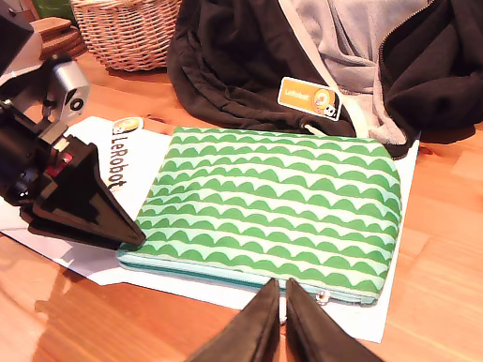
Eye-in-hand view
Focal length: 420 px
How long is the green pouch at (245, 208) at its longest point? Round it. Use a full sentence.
Measured end to end, the green pouch at (245, 208) is approximately 0.22 m.
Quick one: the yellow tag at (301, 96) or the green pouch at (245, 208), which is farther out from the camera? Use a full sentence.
Checking the green pouch at (245, 208) against the yellow tag at (301, 96), the farther from the camera turns out to be the yellow tag.
